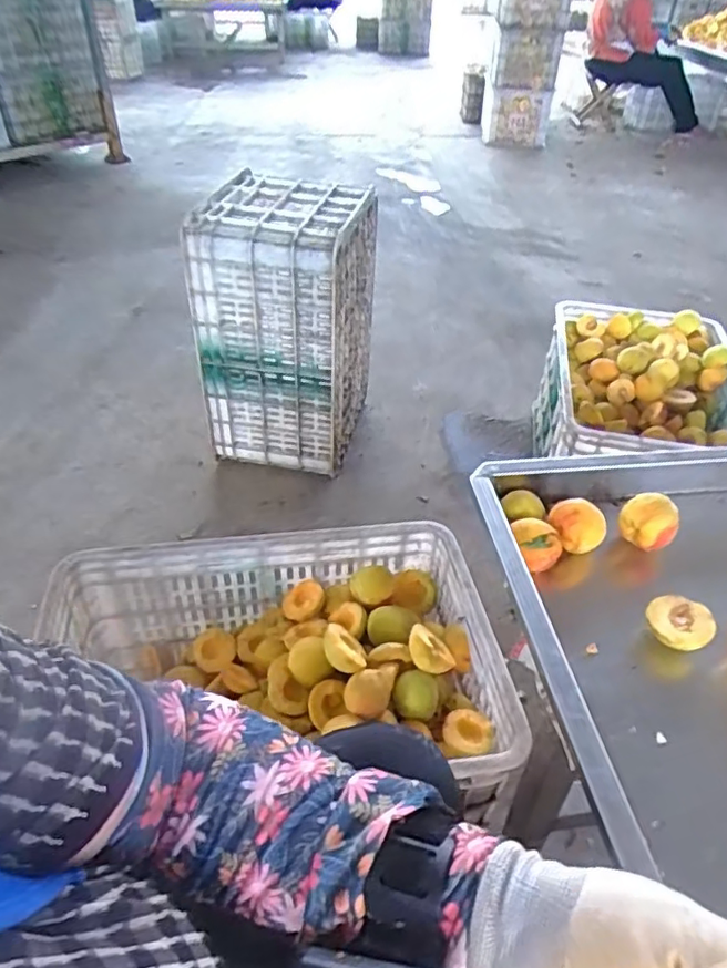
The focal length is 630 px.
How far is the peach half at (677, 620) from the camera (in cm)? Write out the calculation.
Endpoints: (647, 623), (716, 623)
Physical span ≈ 6.6 cm
Span in pixels = 716 − 647 = 69 px
Depth = focal length × physical span ÷ span in pixels = 630 × 6.6 ÷ 69 = 60.3 cm
